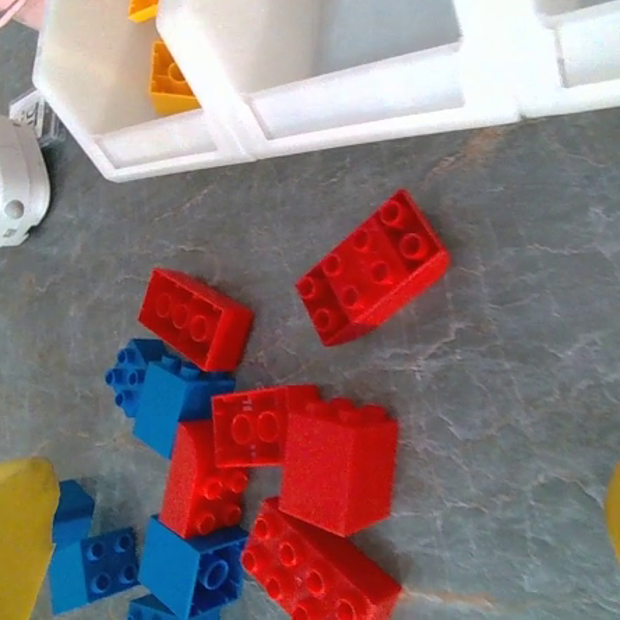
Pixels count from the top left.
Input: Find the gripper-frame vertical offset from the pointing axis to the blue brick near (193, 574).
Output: According to the wrist camera, the blue brick near (193, 574) sits relative to the claw's center line at 14.4 cm down.
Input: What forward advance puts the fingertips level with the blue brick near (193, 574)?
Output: To be level with the blue brick near (193, 574), the gripper must still advance 8.6 cm.
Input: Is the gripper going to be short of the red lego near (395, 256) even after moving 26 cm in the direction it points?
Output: No.
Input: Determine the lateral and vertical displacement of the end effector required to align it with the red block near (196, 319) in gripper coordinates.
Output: Aligning the claw with the red block near (196, 319) in the tool frame takes 6.7 cm left and 6.3 cm down.
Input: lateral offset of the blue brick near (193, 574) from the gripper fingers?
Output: To be in line with the blue brick near (193, 574), the fingertips should slide 6.0 cm left.
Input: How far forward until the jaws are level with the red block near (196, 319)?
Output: The along-axis distance from the fingertips to the red block near (196, 319) works out to 16.5 cm.
